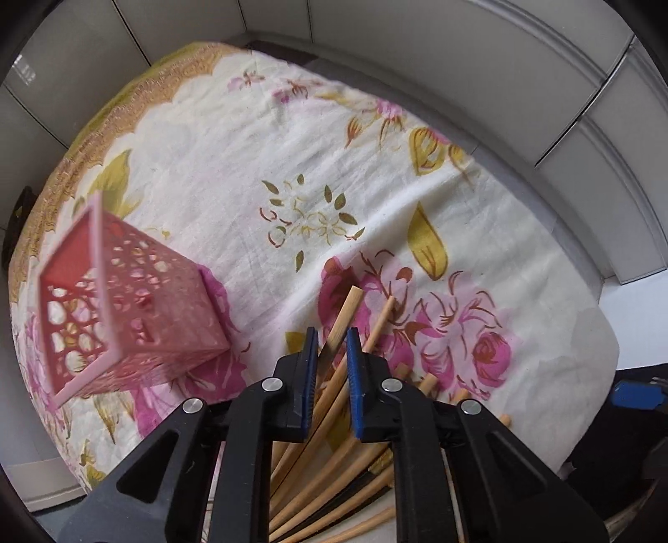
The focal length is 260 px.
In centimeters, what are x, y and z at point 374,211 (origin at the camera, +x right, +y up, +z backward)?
(2.7, 4.2, -17.0)

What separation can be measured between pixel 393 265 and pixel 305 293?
5.8 centimetres

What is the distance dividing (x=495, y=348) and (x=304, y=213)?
16.2 centimetres

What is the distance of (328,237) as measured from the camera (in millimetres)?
169

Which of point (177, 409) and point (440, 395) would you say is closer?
point (177, 409)

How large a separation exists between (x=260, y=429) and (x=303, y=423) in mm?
14

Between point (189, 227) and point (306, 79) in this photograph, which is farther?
point (306, 79)

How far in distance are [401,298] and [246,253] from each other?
0.108 m

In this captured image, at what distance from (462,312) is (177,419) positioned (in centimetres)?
16.3

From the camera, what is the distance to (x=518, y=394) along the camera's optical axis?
0.441 feet

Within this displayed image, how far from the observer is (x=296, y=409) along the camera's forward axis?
0.238ft

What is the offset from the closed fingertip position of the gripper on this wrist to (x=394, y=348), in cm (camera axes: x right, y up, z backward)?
(3.7, -1.1, -2.0)

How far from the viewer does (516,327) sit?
0.146 metres

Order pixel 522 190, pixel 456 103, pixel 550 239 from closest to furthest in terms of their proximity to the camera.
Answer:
pixel 550 239, pixel 456 103, pixel 522 190

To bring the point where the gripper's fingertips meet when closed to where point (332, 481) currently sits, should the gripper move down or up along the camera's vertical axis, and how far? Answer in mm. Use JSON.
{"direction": "down", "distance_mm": 101}

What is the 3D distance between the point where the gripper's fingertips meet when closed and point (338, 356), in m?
0.025

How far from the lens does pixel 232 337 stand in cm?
15.7

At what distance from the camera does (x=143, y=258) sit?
103 millimetres

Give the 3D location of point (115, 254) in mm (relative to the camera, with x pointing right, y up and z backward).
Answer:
(-92, 8, -79)

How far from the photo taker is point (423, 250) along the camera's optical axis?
163 millimetres

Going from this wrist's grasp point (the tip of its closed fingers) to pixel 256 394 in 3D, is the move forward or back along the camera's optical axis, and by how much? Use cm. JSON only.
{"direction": "back", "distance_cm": 5.6}

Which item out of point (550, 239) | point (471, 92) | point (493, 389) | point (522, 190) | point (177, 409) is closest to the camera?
point (177, 409)

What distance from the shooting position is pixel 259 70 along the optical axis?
0.725 ft

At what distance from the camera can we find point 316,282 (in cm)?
15.5

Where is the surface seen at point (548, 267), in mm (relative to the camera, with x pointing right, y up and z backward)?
(171, 5, -152)

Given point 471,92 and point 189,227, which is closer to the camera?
point 189,227

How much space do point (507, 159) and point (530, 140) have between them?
0.378 feet
